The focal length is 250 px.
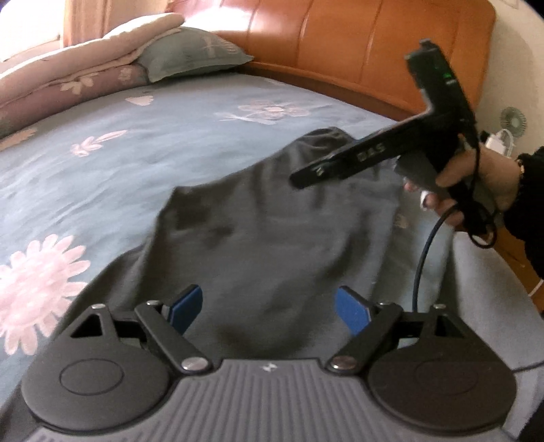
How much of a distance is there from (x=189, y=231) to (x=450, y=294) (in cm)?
28.7

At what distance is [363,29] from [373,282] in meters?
0.803

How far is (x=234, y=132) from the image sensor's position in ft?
1.355

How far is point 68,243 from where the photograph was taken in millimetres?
193

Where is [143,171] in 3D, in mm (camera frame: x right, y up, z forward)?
(-165, 76, 297)

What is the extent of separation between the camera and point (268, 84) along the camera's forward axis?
766 millimetres

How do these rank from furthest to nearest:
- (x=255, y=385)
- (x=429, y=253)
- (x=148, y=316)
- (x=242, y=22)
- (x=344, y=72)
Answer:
(x=242, y=22) → (x=344, y=72) → (x=429, y=253) → (x=148, y=316) → (x=255, y=385)

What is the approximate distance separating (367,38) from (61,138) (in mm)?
877

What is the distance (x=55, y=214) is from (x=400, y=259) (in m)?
0.393

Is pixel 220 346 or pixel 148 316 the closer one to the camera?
pixel 148 316

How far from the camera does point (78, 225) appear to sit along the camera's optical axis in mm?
213

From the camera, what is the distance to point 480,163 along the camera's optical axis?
0.154m

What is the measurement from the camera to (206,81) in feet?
2.431

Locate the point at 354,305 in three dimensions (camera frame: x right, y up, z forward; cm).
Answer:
(4.1, -3.7, 11.4)

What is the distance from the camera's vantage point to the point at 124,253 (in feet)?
0.591

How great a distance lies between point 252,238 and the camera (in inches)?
8.79

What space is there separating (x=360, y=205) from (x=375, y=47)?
65.0cm

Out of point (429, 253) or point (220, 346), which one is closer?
point (220, 346)

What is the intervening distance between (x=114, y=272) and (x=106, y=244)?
2.14 inches

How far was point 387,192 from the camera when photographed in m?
0.311

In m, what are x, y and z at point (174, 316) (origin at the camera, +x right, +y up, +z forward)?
(-0.043, -0.040, 0.104)

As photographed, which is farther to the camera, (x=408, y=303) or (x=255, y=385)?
(x=408, y=303)

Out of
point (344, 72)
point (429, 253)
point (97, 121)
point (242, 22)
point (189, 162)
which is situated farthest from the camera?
point (242, 22)
